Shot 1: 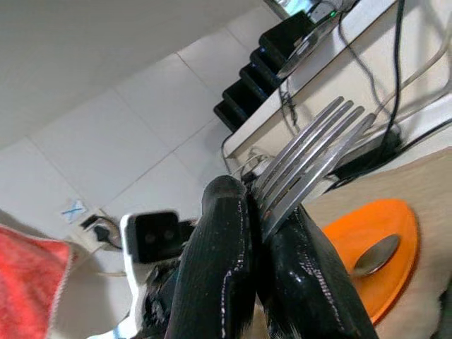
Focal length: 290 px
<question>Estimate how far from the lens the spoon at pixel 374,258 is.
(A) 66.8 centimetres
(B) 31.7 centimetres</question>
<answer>B</answer>
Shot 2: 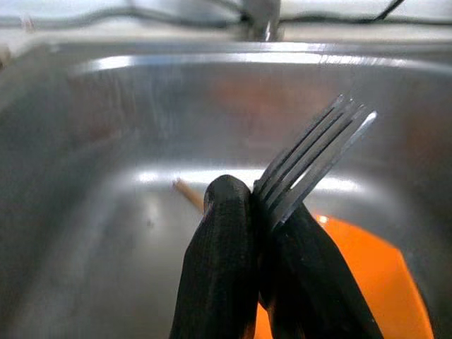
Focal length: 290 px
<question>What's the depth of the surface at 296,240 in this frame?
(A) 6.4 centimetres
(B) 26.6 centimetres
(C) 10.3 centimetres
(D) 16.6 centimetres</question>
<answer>A</answer>
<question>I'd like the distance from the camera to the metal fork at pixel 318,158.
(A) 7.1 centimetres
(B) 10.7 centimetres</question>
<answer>A</answer>
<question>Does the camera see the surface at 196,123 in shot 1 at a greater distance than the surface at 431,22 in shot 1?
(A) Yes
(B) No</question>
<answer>A</answer>
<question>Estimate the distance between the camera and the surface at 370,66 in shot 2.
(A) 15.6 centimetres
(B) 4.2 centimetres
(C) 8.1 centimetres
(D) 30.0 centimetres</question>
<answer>D</answer>
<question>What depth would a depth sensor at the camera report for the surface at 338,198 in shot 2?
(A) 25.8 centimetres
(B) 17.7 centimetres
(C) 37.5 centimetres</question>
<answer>C</answer>
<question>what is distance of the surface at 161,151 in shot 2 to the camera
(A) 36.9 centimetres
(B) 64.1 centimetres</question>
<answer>A</answer>
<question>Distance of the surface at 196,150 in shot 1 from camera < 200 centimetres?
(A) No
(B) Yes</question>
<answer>B</answer>
